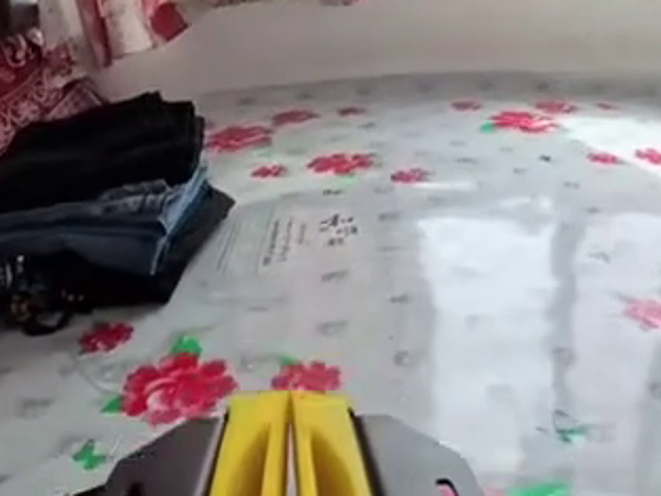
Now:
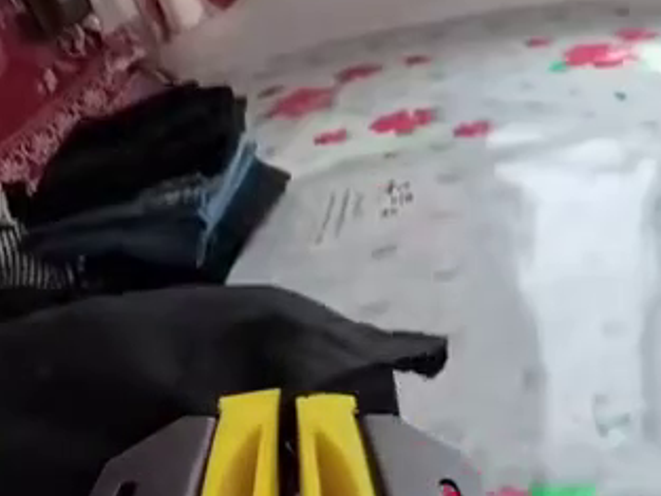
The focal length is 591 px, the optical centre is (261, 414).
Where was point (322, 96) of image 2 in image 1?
[257, 134]
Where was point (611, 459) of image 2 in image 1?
[575, 463]
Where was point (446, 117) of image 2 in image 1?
[383, 163]
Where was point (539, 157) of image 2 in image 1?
[476, 203]
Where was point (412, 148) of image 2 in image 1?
[353, 188]
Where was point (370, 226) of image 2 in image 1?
[317, 253]
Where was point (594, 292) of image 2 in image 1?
[540, 322]
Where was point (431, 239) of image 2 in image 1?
[380, 268]
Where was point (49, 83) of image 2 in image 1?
out of view
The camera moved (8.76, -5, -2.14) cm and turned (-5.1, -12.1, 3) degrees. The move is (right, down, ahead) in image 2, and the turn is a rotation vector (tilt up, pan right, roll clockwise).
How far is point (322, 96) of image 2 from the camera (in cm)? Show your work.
Match in image 1: (257, 134)
Lens distortion: too large to triangulate
Depth by eye ≈ 127.4 cm
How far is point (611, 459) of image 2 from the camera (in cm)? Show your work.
Match in image 1: (575, 463)
Lens distortion: too large to triangulate
Depth by eye ≈ 43.5 cm
